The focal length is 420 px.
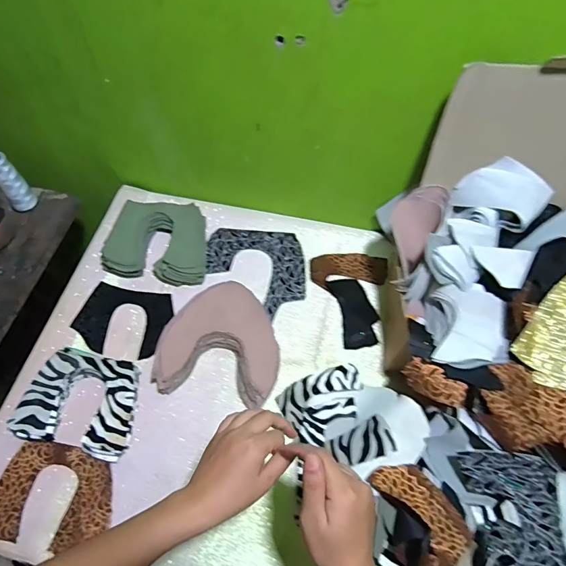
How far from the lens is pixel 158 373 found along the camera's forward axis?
56.4 cm

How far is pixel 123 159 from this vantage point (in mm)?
744

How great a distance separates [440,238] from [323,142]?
0.703 ft

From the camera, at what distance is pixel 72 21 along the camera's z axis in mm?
547

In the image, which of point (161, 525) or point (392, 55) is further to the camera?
point (392, 55)

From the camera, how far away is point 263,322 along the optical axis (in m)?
0.609

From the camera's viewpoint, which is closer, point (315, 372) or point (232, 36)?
point (232, 36)

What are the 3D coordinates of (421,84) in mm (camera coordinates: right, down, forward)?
(159, -230, 537)

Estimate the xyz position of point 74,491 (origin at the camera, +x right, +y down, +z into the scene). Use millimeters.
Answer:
(-276, 277, 503)

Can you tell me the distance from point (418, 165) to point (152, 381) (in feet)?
1.576

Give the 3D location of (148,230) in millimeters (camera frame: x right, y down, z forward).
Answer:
(-230, -84, 699)

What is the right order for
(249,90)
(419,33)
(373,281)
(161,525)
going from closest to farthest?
1. (161,525)
2. (419,33)
3. (249,90)
4. (373,281)

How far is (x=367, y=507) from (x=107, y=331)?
1.513 ft

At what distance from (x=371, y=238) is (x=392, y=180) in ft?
0.346

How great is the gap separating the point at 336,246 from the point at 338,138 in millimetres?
175

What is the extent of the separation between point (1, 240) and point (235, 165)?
43.1 cm

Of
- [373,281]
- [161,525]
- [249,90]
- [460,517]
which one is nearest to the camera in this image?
[161,525]

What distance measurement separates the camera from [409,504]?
1.459ft

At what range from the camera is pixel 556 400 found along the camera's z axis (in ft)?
1.484

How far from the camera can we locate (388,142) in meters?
0.599

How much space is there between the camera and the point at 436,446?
48.8 cm

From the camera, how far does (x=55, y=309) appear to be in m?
0.632

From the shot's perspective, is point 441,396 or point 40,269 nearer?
point 441,396
